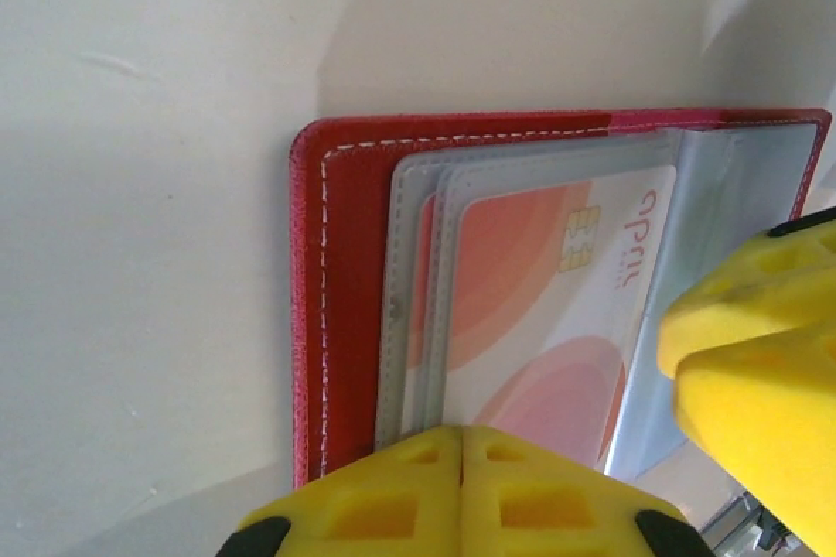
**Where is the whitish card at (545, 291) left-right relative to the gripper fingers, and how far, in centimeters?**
1.4 cm to the right

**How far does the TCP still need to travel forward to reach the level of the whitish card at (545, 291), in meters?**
0.012 m

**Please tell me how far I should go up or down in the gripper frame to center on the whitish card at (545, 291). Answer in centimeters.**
2.5 cm up

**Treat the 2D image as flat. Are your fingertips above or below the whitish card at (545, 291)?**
below

